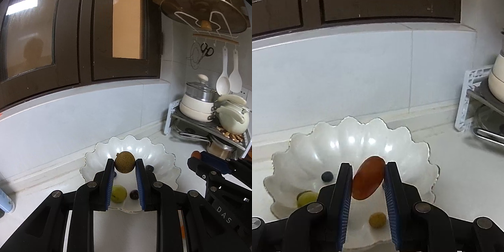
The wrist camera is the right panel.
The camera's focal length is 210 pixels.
Judging by the image, how wide do you think the red oval tomato located at (368, 177) is?
Probably around 0.7 inches.
How far is the blueberry located at (327, 176) from me, looking through this camera?
14.4 inches.
